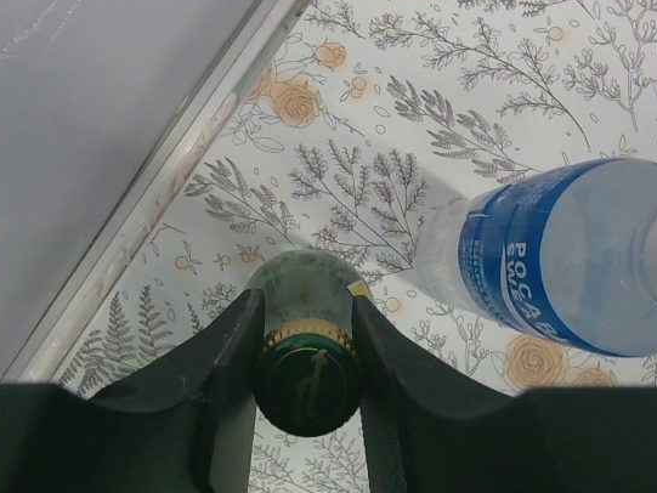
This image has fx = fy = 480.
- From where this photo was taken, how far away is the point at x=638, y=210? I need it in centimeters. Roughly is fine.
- Close to 12 centimeters.
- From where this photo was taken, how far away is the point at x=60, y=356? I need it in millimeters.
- Somewhere near 297 millimeters.
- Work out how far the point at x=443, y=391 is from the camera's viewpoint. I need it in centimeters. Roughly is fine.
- Approximately 8 centimeters.
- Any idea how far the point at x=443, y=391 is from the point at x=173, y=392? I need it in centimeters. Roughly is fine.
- Looks like 4 centimeters.
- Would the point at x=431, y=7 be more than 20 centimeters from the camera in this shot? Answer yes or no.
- yes
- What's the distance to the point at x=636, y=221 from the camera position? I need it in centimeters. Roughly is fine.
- That's 12 centimeters.
